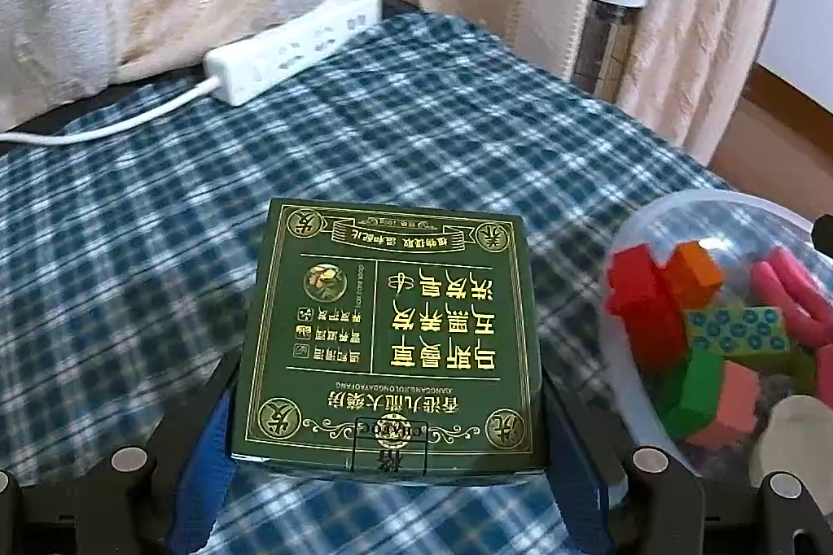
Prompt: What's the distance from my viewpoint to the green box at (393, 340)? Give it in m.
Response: Depth: 0.11m.

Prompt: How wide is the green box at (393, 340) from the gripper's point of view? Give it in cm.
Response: Just about 6cm.

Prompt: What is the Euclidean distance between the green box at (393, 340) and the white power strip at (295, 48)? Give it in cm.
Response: I get 36cm.

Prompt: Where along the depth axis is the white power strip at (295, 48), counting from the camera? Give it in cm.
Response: The white power strip at (295, 48) sits about 41cm away.

